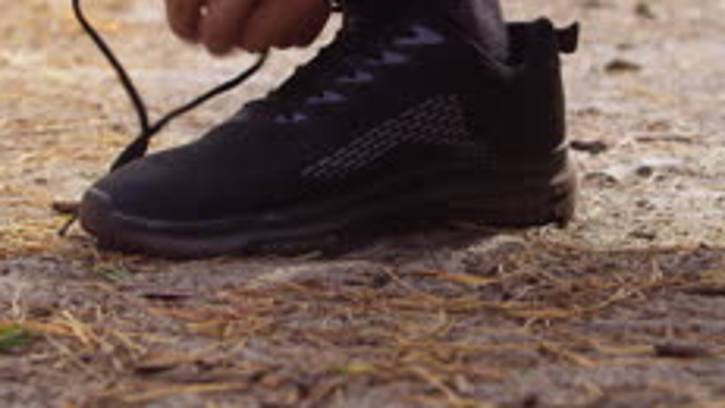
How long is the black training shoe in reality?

0.9 ft

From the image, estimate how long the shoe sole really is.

0.9 ft

